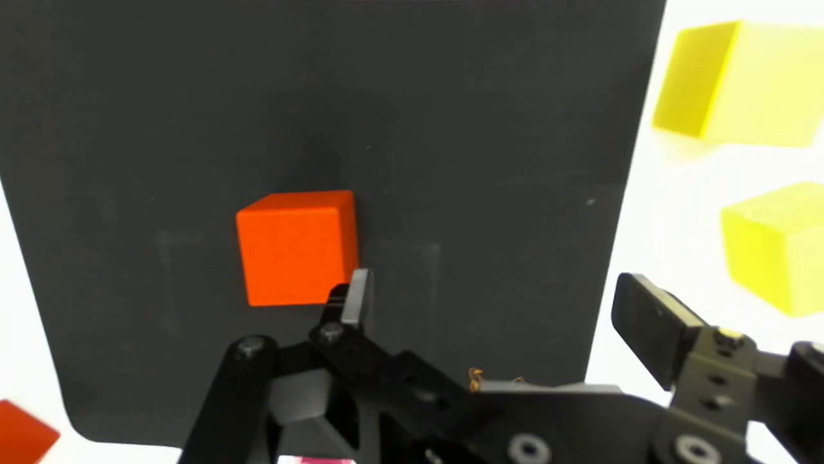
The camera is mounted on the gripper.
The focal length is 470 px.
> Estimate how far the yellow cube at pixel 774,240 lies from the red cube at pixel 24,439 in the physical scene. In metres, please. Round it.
roughly 0.49 m
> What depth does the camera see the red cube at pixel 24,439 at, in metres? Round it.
roughly 0.34 m
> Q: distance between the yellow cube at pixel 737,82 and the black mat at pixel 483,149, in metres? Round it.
roughly 0.12 m
